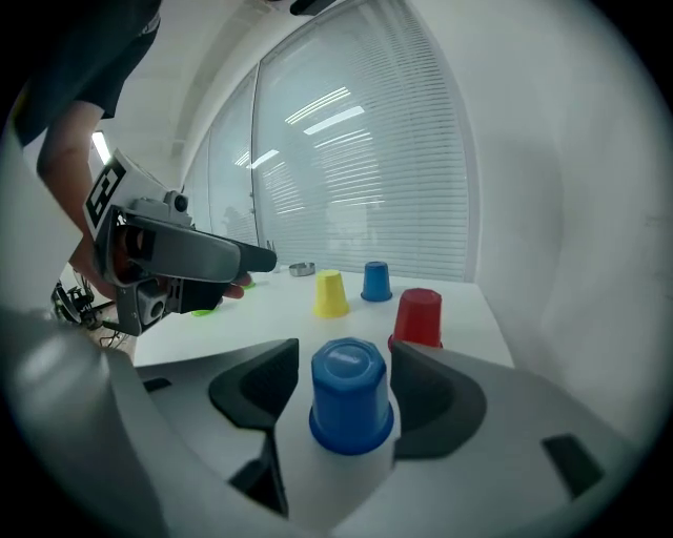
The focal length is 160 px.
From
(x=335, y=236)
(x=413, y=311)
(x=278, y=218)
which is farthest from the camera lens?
(x=278, y=218)

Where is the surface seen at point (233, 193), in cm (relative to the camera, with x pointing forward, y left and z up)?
(98.8, 77.9, 52.1)

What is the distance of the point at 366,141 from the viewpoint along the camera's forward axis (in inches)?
18.68

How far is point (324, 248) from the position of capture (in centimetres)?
67.7

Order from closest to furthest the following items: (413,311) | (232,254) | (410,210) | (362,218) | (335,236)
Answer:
(232,254) → (413,311) → (410,210) → (362,218) → (335,236)

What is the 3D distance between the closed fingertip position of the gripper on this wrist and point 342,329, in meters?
0.152

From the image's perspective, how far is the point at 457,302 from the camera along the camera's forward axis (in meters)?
0.286

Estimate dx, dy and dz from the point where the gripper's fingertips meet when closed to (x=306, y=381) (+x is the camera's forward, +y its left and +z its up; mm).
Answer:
(47, 31, -80)

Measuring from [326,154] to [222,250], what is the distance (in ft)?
2.150

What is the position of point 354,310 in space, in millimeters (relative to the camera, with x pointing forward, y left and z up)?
(305, -30, -91)

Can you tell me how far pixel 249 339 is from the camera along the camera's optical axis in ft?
0.733

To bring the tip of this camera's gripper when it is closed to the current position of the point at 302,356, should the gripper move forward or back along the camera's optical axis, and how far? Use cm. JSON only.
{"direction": "forward", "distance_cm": 8.6}

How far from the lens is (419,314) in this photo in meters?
0.155

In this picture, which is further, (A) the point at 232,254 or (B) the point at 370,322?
(B) the point at 370,322

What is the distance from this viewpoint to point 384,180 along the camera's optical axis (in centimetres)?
48.5

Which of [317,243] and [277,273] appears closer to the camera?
[277,273]

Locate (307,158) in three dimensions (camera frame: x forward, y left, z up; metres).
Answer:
(0.611, 0.140, 0.465)

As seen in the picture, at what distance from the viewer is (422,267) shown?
49.1 centimetres

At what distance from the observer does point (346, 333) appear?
0.237m

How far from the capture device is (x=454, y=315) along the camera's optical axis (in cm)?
24.5

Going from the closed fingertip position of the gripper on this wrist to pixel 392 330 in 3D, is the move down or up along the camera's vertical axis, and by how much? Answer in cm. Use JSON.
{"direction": "down", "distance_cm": 5.1}

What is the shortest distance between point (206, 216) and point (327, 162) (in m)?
1.721

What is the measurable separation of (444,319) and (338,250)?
1.550 ft

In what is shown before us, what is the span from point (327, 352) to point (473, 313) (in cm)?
30.3

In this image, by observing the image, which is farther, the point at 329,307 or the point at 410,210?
the point at 410,210

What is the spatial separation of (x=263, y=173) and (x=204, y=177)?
1.362m

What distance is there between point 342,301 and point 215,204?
1664 millimetres
